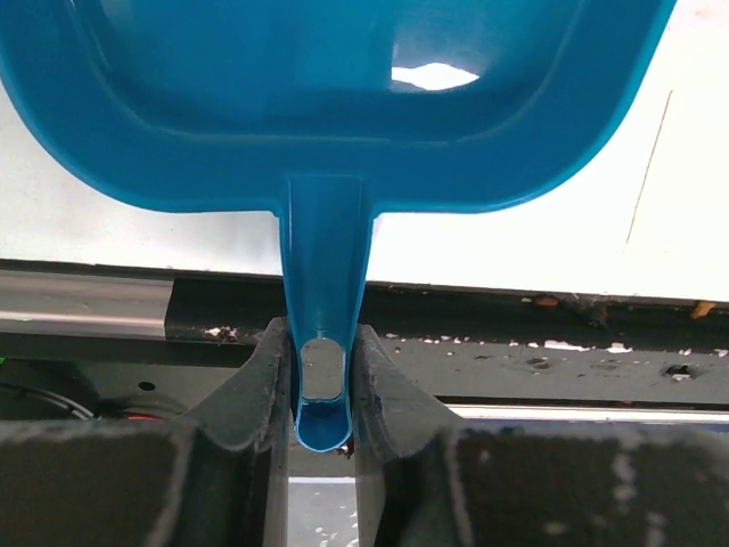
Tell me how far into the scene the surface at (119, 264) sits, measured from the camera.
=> About 0.147 m.
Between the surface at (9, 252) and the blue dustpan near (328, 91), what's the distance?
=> It's about 0.107 m.
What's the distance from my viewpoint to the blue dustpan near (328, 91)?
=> It's about 0.115 m away.
